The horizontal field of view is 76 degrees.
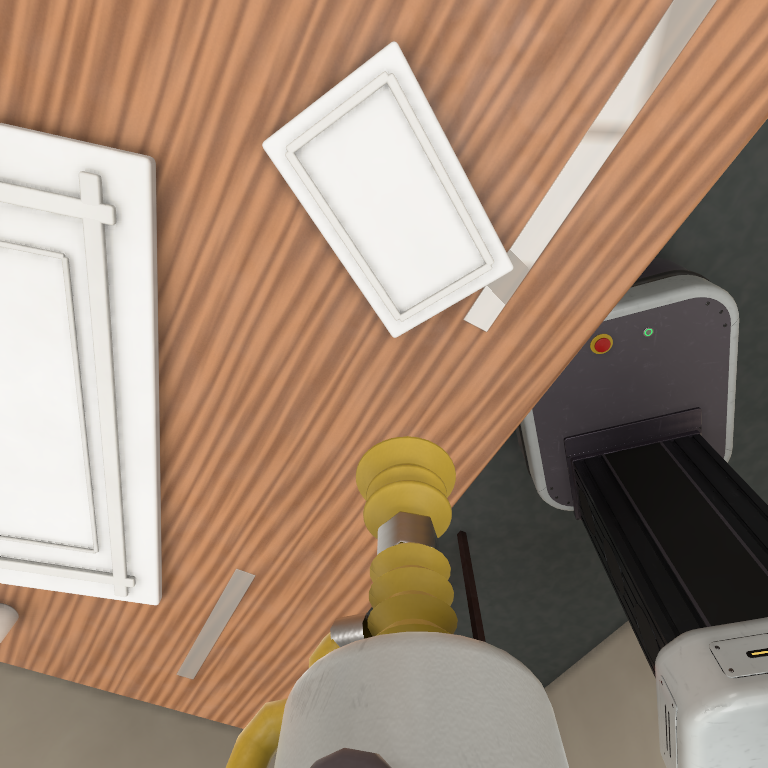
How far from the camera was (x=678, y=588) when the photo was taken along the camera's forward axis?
0.864m

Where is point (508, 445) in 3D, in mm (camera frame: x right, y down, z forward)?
(383, 189, 1507)

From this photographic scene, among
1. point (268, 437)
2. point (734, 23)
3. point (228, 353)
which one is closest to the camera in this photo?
point (734, 23)

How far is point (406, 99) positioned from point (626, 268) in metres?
0.268

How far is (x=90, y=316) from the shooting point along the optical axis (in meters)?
0.503

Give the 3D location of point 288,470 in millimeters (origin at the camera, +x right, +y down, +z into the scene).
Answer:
(-121, 110, 621)

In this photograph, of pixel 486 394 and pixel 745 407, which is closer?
pixel 486 394

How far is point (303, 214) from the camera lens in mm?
469

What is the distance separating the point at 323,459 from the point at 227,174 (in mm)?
336

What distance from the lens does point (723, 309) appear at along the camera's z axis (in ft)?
3.356

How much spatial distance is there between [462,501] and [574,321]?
3.912 feet

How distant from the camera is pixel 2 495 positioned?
2.045 ft

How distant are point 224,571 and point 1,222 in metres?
0.511

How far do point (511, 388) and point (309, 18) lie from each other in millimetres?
399

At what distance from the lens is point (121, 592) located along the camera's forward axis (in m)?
0.700

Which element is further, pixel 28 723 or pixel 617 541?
pixel 28 723

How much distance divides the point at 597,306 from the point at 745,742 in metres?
0.506

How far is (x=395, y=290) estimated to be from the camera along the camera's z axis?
0.488 m

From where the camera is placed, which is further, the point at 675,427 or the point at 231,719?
the point at 675,427

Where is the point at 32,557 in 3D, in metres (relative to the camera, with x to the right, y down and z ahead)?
(-0.486, 0.240, 0.678)

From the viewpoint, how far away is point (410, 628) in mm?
79

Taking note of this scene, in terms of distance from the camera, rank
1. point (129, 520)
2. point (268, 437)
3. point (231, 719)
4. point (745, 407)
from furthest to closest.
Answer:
point (745, 407) → point (231, 719) → point (129, 520) → point (268, 437)

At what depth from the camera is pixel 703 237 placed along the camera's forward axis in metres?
1.196
